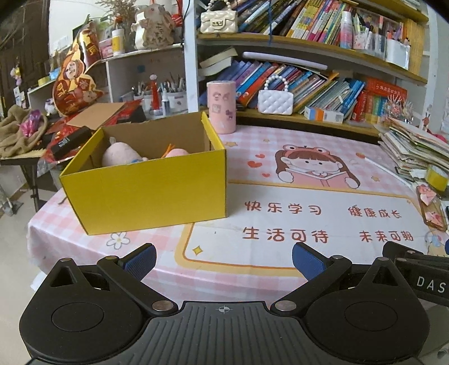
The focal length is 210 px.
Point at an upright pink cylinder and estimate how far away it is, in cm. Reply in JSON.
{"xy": [222, 107], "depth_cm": 58.0}
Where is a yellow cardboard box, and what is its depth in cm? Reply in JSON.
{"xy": [146, 191], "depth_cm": 26.8}
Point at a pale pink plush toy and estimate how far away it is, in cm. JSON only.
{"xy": [121, 156], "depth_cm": 35.9}
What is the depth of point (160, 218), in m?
0.302
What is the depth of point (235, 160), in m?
0.493
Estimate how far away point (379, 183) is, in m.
0.419
